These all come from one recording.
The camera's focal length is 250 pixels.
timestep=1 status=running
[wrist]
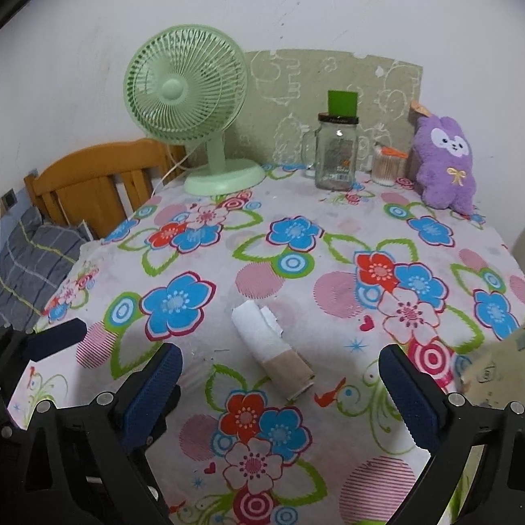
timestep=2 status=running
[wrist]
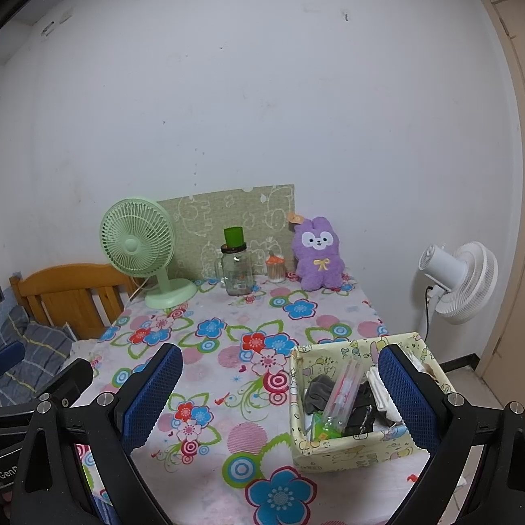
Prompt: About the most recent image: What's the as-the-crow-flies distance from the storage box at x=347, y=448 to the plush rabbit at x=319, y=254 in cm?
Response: 53.4 centimetres.

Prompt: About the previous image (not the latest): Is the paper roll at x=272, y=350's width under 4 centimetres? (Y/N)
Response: Y.

